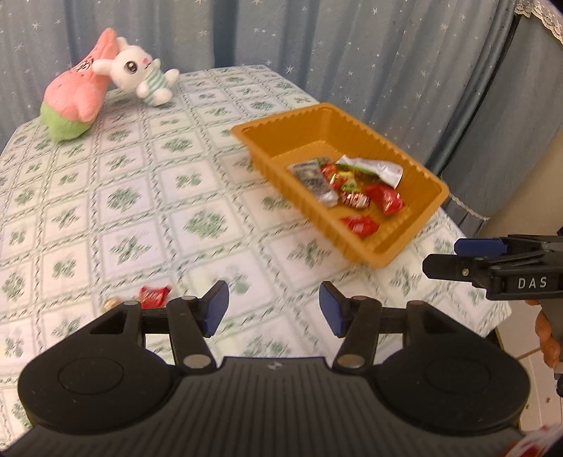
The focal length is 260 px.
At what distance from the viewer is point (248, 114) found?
49.6cm

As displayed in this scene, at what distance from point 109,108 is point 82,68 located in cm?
13.9

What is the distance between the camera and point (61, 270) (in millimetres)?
248

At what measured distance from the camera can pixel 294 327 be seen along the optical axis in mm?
256

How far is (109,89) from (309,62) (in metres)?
0.657

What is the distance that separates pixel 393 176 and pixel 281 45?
2.069 feet

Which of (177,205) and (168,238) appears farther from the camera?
(177,205)

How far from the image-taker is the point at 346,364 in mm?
59

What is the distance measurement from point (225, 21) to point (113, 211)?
2.218ft

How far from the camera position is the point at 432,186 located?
0.341 meters

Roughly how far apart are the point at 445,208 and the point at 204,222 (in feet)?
4.077

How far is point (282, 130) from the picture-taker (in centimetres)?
40.3

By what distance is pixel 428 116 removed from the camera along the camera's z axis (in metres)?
1.015

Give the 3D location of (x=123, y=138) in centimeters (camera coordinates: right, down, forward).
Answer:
(-27.9, -15.7, 41.2)

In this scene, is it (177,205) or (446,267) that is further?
(177,205)

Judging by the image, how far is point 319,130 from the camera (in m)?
0.457

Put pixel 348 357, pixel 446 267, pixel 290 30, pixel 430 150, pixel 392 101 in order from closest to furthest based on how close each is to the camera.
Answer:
pixel 348 357 → pixel 446 267 → pixel 290 30 → pixel 392 101 → pixel 430 150

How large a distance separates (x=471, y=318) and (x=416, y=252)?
13.2cm

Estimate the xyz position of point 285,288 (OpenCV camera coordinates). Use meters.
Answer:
(0.012, 0.072, 0.282)

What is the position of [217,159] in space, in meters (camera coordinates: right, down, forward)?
(-0.089, -0.100, 0.400)

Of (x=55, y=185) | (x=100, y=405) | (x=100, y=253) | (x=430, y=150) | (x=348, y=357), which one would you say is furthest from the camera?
(x=430, y=150)

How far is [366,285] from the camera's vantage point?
295 millimetres

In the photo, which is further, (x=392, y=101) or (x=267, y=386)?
(x=392, y=101)
